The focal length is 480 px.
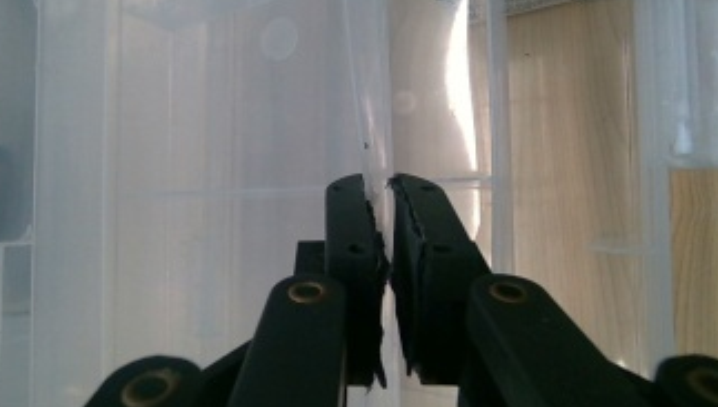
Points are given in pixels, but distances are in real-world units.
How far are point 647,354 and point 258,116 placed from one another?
21.2 cm

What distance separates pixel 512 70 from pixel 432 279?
0.22 meters

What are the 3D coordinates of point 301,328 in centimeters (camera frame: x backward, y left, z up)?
(-6.6, 0.8, -1.7)

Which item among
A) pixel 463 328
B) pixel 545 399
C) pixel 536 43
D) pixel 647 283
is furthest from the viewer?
pixel 536 43

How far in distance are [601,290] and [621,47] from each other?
12.0 cm

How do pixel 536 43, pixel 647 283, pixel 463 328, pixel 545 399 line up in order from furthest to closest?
pixel 536 43
pixel 647 283
pixel 463 328
pixel 545 399

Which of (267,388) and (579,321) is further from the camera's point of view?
(579,321)

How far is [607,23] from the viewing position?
244 millimetres

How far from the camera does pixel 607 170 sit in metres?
0.24

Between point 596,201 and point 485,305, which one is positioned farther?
point 596,201

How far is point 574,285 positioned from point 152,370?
0.23m

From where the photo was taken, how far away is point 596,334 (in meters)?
0.24

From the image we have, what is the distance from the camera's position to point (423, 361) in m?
0.08

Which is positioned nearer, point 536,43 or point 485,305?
point 485,305

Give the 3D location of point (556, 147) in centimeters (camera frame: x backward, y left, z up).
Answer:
(-25.5, -10.2, 2.9)

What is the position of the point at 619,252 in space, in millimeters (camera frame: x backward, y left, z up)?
(-241, -126, -23)

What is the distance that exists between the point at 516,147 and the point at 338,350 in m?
0.23

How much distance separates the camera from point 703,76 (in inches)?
6.84

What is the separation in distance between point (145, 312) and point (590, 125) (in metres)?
0.24

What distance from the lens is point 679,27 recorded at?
5.82 inches

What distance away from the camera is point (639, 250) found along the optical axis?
0.777 feet

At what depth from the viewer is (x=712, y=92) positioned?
0.576 feet

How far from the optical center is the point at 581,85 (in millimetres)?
250
